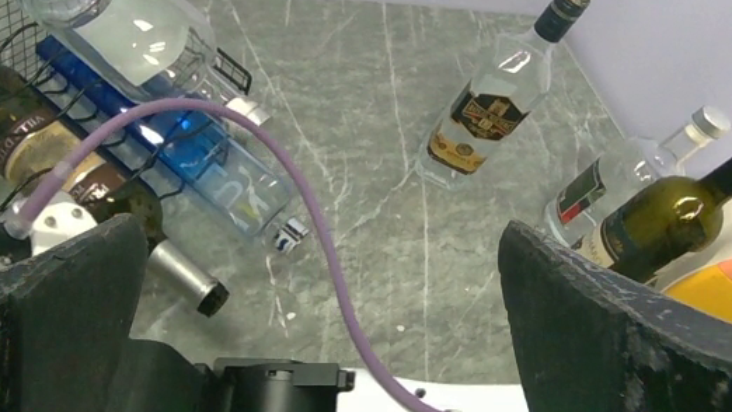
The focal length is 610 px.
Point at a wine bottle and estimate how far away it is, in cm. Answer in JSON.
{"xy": [668, 223], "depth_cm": 54.6}
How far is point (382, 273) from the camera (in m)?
0.630
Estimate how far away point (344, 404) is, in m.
0.302
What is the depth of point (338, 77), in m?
0.781
